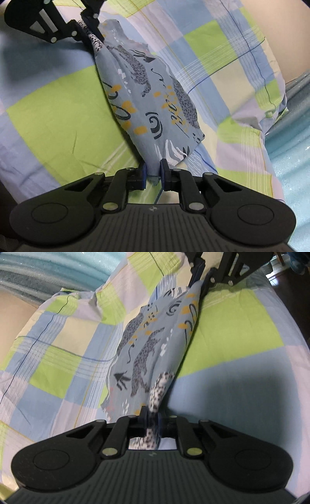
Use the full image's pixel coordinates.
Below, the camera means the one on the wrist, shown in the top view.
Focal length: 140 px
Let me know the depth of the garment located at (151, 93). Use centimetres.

around 19.2 centimetres

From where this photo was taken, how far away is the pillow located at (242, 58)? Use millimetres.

around 420 millimetres

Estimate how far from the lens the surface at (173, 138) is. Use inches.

around 7.7 inches

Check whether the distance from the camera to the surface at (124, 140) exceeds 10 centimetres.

yes

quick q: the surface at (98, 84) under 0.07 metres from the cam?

no

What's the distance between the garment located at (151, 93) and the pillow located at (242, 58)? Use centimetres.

around 46.1 centimetres

